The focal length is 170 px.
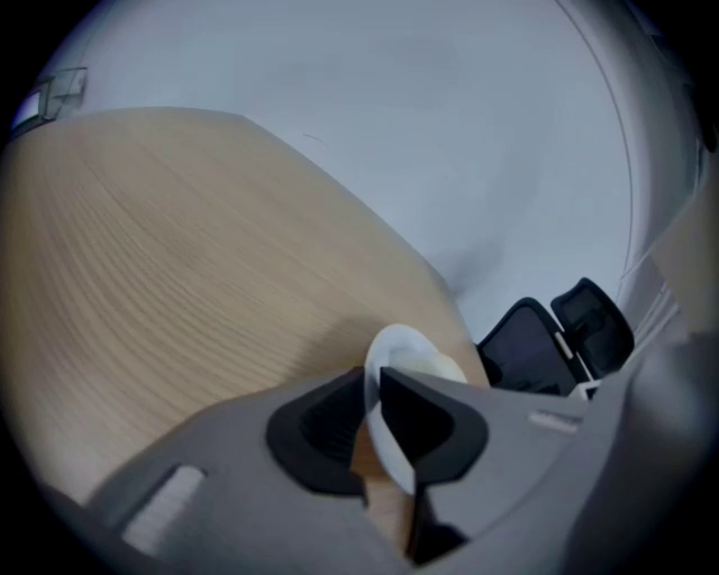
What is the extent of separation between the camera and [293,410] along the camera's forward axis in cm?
5.5

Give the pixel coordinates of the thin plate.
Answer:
[389, 345]

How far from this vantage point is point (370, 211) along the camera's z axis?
17.47 inches

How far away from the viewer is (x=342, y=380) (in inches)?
3.41

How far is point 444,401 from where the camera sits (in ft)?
0.200

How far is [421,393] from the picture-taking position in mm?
70
